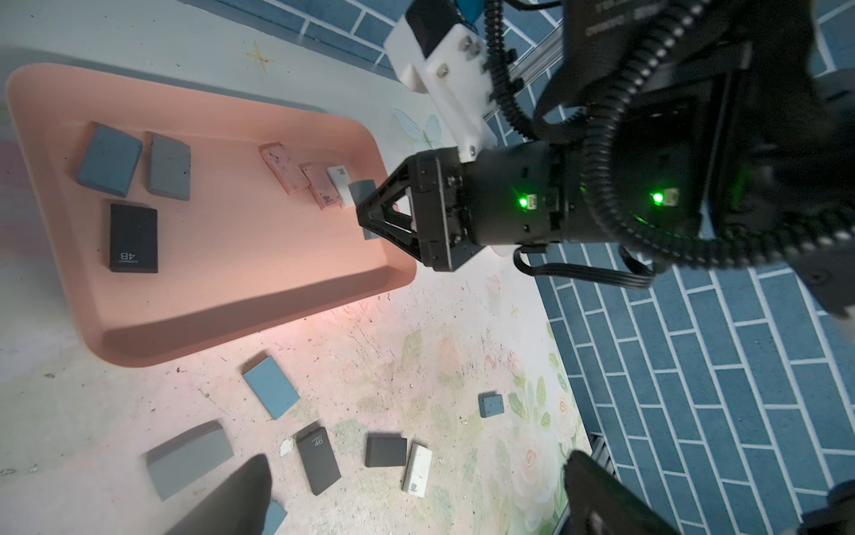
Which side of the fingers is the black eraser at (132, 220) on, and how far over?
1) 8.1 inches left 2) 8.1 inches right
1)
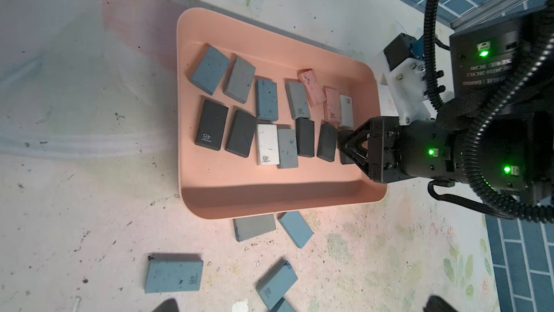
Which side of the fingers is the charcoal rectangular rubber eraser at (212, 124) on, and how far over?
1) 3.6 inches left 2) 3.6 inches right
1)
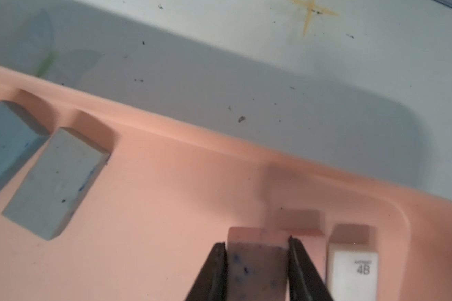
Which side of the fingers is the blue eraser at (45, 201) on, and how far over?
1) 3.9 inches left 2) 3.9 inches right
1)
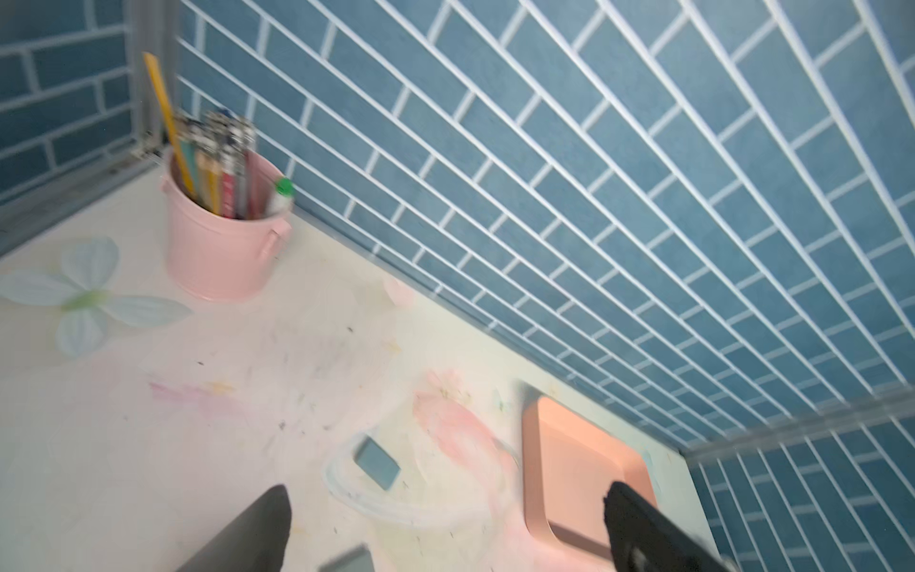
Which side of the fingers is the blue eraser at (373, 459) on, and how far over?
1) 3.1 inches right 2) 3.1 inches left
2)
